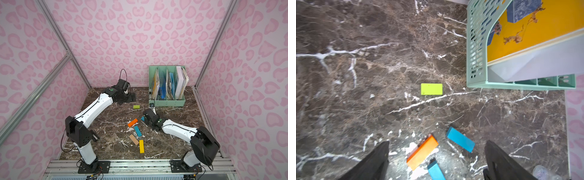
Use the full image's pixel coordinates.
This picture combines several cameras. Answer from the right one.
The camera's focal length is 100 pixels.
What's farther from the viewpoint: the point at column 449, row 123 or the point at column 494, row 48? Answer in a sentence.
The point at column 449, row 123 is more distant.
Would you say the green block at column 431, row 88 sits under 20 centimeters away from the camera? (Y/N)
N
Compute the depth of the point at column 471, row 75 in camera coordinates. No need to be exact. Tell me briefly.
Approximately 30 centimeters.
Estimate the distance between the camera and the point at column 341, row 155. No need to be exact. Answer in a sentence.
I'd estimate 24 centimeters.
